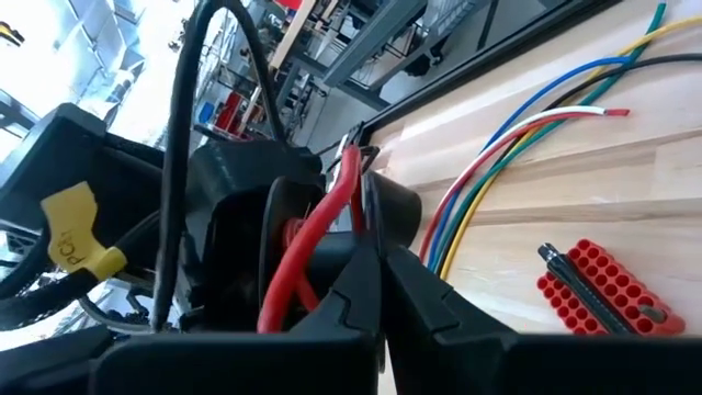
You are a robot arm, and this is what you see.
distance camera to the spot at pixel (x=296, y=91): 5.54 metres
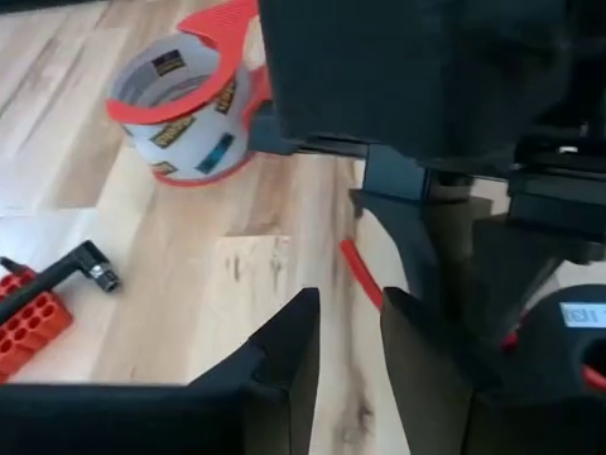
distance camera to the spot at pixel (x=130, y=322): 0.21 metres
